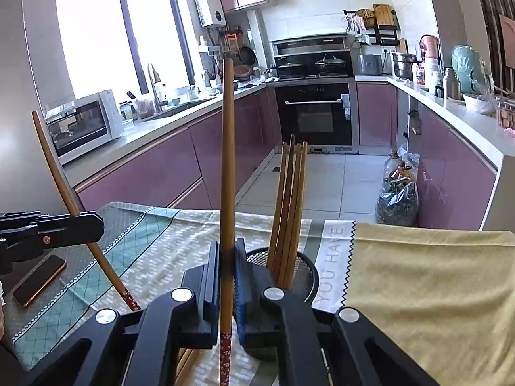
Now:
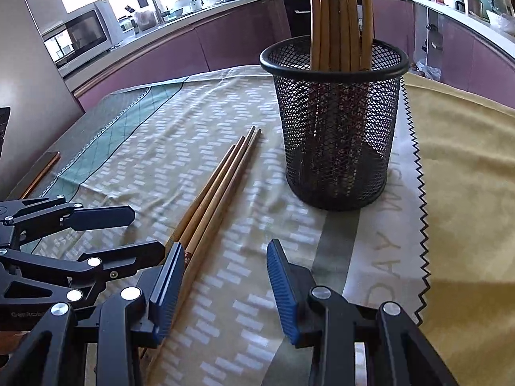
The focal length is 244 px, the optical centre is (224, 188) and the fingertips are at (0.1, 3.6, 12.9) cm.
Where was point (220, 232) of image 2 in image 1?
[193, 367]
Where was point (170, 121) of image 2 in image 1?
[160, 263]
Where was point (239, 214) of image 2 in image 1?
[206, 357]
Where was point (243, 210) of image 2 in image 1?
[208, 355]
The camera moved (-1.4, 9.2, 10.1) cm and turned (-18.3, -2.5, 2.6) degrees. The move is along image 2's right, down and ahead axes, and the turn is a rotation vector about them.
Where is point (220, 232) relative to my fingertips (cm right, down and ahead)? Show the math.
Match in image 1: (193, 367)
Lens distortion: too large to triangulate
Estimated depth ≈ 16.9 cm
Right of the camera = (x − centre x) × depth / focal length = (220 − 224) × 16.9 / 244 = -0.3 cm
Down from the camera = (y − centre y) × depth / focal length = (232 − 188) × 16.9 / 244 = 3.0 cm
From the fingertips = (right, down, depth) − fingertips = (-0.3, 3.0, 16.9) − (0.1, 3.6, 12.9) = (-0.4, -0.6, 4.0) cm
If I closed now, would that point be between the fingertips? no
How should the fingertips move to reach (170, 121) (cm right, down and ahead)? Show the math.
Match in image 1: (160, 263)
Lens distortion: too large to triangulate
Estimated depth ≈ 31.4 cm
Right of the camera ≈ -7.2 cm
Down from the camera ≈ -9.0 cm
From the fingertips = (right, down, depth) − fingertips = (-7.2, -9.0, 31.4) − (0.1, 3.6, 12.9) = (-7.3, -12.6, 18.5) cm
If I closed now, would that point be between the fingertips? no
